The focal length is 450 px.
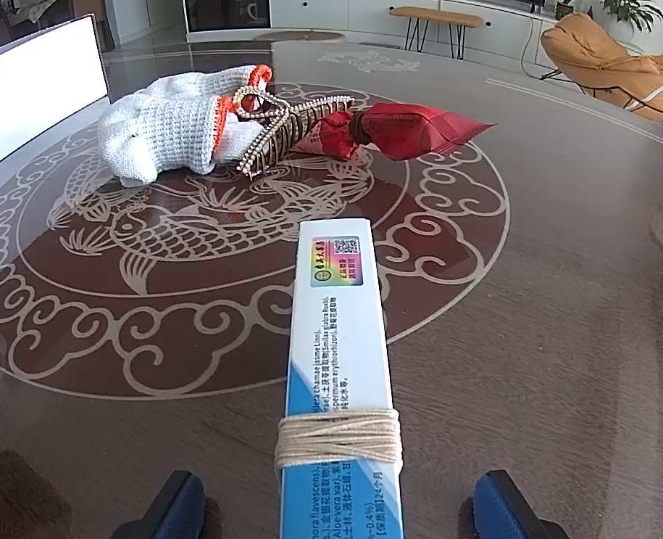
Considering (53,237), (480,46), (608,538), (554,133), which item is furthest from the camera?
(480,46)

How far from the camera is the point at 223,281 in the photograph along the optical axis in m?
0.190

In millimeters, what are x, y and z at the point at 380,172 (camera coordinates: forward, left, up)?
(262, -28, 58)

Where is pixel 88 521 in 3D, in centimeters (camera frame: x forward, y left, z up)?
(10.9, 7.8, -7.4)

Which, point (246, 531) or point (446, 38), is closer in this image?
point (246, 531)

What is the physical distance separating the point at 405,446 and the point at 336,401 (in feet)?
0.159

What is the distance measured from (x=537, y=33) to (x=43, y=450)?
9.722 feet

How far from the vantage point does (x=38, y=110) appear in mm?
381

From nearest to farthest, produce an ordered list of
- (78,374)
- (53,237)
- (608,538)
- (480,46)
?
(608,538), (78,374), (53,237), (480,46)

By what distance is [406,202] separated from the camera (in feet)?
0.774

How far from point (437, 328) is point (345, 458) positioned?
9.3cm

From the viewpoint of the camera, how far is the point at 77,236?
0.226 meters

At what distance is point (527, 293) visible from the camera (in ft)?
0.604

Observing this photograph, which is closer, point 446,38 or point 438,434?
point 438,434

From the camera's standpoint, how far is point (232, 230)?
0.715ft

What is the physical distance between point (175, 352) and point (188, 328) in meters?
0.012

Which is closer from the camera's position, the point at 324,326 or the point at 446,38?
the point at 324,326

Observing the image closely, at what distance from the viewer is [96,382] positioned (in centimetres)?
15.0

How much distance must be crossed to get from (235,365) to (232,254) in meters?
0.064

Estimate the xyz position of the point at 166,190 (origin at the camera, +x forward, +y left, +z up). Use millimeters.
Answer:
(255, 98, 51)

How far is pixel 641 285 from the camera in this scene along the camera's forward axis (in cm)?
19.3

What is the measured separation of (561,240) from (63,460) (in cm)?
24.8

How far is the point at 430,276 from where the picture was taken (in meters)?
0.191
